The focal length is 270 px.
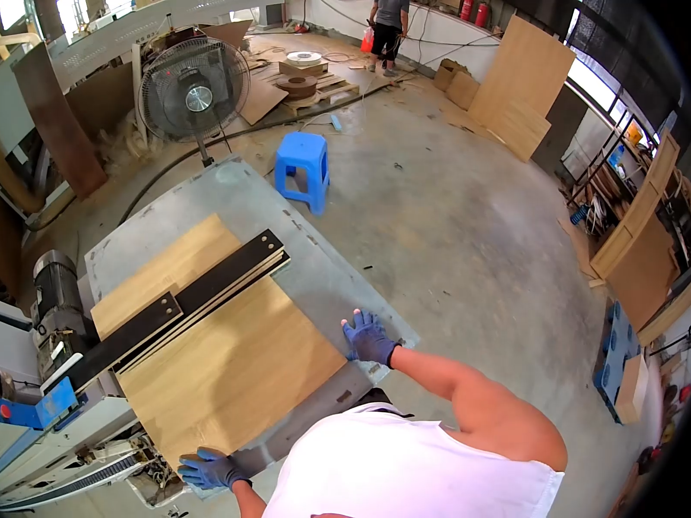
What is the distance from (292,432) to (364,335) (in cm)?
31.6

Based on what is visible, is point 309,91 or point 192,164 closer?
point 192,164

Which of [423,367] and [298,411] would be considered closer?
[423,367]

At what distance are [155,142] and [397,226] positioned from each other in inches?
87.98

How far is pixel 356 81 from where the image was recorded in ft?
8.257

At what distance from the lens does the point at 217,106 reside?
173.6cm

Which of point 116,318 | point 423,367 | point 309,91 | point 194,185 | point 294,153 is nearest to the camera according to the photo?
point 423,367

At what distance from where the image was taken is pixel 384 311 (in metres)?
0.749

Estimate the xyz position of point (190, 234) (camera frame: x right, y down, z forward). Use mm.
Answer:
(-498, -77, 752)

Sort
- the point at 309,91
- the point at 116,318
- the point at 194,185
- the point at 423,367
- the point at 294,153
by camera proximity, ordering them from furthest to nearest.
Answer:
the point at 309,91 → the point at 294,153 → the point at 194,185 → the point at 116,318 → the point at 423,367

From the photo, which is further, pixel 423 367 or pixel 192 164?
pixel 192 164

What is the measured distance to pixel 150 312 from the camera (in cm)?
52.9

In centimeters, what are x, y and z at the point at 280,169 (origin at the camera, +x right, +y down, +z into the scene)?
(-37.5, -53.4, 147.6)

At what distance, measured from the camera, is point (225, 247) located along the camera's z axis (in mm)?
752

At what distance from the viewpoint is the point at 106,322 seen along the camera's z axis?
0.552 m

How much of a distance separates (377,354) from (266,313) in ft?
1.033

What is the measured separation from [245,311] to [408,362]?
1.441ft

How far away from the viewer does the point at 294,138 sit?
1474 millimetres

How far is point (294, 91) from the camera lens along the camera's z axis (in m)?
2.015

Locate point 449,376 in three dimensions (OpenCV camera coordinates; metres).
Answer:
(0.189, 0.204, 0.409)

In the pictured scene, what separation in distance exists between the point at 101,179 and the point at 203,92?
5.774 feet

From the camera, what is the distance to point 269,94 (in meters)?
2.004

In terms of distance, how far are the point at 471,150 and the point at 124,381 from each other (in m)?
3.160
